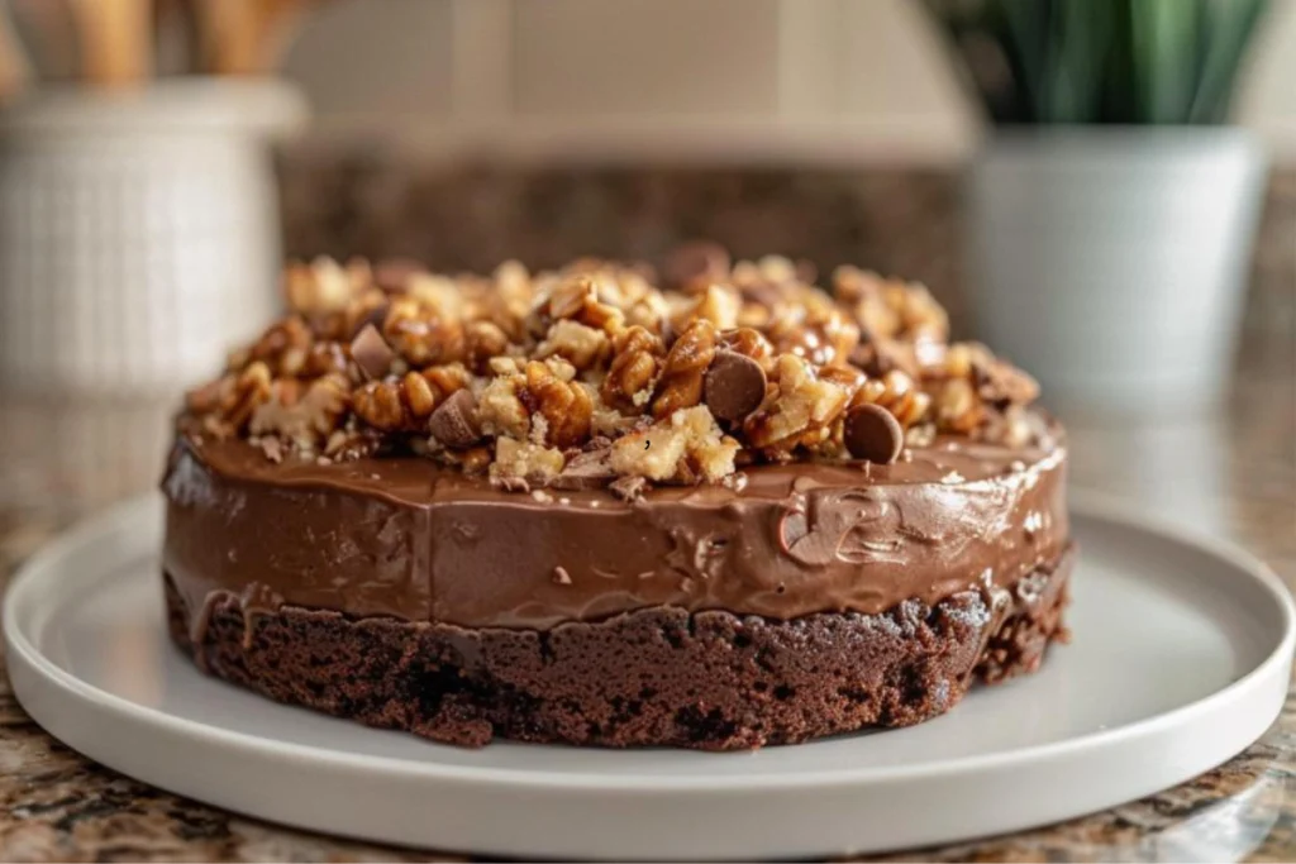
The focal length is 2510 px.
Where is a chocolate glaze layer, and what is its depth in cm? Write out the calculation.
Pixel: (609, 540)
Opposite edges: (168, 540), (1063, 534)
Apparent span = √((1063 - 168)² + (540 - 534)²) = 895 px
Actual span ≈ 19.3 cm
Depth = focal length · actual span / apparent span = 2510 · 19.3 / 895 = 54.1 cm
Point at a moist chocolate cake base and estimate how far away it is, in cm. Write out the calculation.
Pixel: (633, 666)
Opposite edges: (211, 672), (1040, 659)
Apparent span = √((1040 - 211)² + (672 - 659)²) = 829 px
Actual span ≈ 17.8 cm
Depth = focal length · actual span / apparent span = 2510 · 17.8 / 829 = 53.9 cm
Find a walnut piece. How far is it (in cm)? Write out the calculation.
Pixel: (677, 449)
Opposite edges: (611, 454), (738, 444)
Apparent span = √((738 - 611)² + (454 - 444)²) = 127 px
Actual span ≈ 2.7 cm
Depth = focal length · actual span / apparent span = 2510 · 2.7 / 127 = 53.4 cm
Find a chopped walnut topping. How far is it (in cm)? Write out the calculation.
Pixel: (608, 373)
Opposite edges: (200, 386), (1035, 386)
Apparent span = 1035 - 200 = 835 px
Actual span ≈ 19.2 cm
Depth = focal length · actual span / apparent span = 2510 · 19.2 / 835 = 57.7 cm
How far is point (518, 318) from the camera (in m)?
0.586
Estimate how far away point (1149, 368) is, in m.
0.938
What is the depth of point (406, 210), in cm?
107.7
